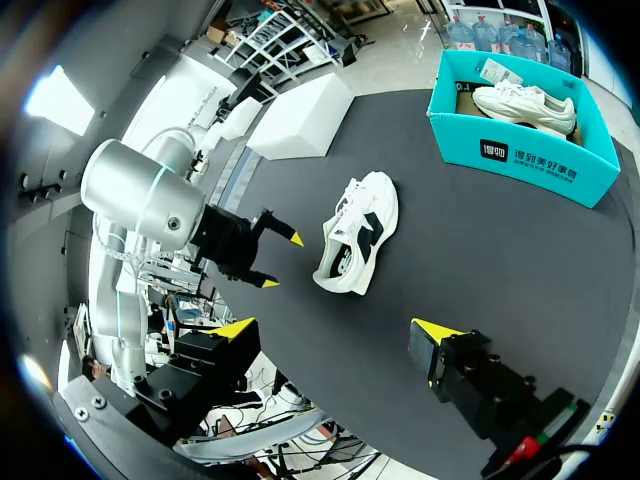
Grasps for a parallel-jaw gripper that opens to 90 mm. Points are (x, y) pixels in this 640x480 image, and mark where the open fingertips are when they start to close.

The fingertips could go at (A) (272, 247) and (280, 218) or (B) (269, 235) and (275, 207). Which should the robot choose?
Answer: B

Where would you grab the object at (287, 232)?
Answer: [[263, 241], [283, 201]]

